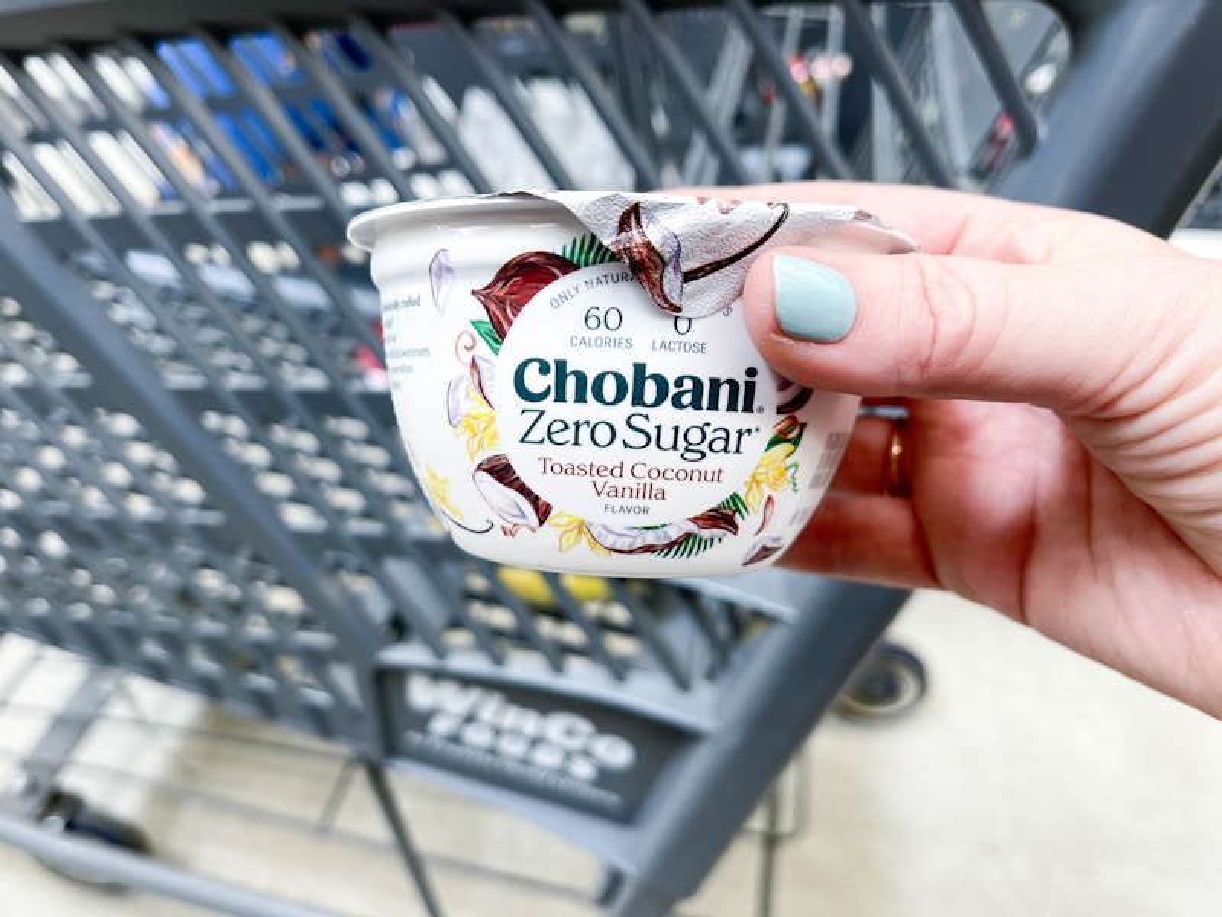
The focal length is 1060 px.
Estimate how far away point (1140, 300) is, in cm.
18.7
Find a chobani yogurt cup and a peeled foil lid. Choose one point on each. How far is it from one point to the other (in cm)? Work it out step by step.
Chobani yogurt cup: pixel (605, 376), depth ≈ 17.7 cm
Peeled foil lid: pixel (714, 240), depth ≈ 16.9 cm
Gap across the image ≈ 2.7 cm
Depth gap = 17.7 - 16.9 = 0.8 cm
Straight-line distance = √(gap across the image² + depth gap²) = √(2.7² + 0.8²) = 2.8 cm
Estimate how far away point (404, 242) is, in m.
0.187
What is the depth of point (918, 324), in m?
0.178
